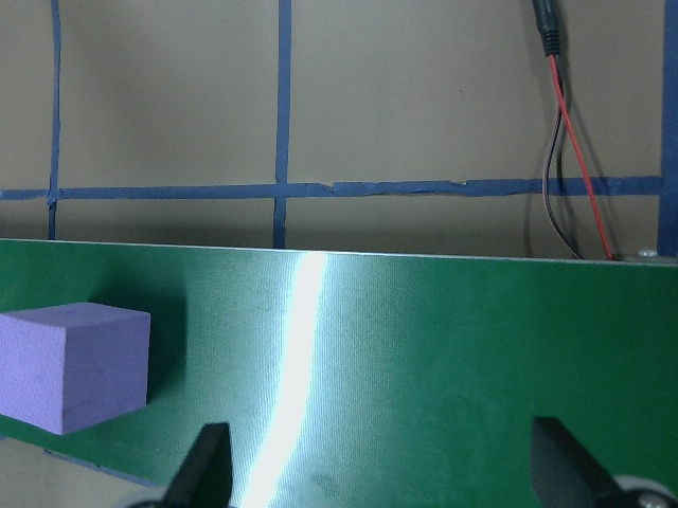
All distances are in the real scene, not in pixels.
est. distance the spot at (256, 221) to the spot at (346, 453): 181 mm
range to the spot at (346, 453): 258 mm
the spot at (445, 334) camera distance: 239 mm
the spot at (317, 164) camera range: 345 mm
